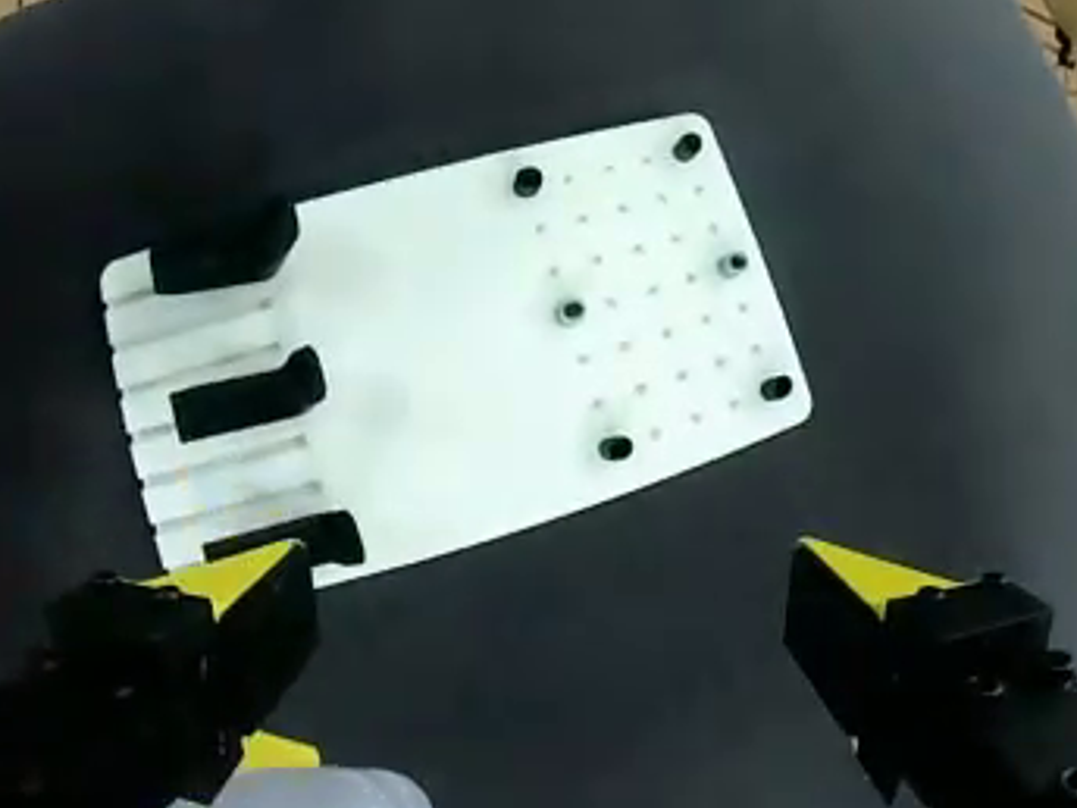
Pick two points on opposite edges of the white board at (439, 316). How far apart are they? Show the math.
Real size ≈ 15.6 cm
Edges: (399, 179), (502, 534)
Size in the image = √((502 − 399)² + (534 − 179)²) = 370 px
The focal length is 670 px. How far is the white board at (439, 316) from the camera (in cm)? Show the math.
Distance from the camera = focal length × real size ÷ size in the image = 670 × 15.6 ÷ 370 = 28.2 cm
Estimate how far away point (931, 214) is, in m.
0.344
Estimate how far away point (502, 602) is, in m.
0.257
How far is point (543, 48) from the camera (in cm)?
31.1
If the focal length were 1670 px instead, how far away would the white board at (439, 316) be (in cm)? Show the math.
Distance from the camera = focal length × real size ÷ size in the image = 1670 × 15.6 ÷ 370 = 70.4 cm
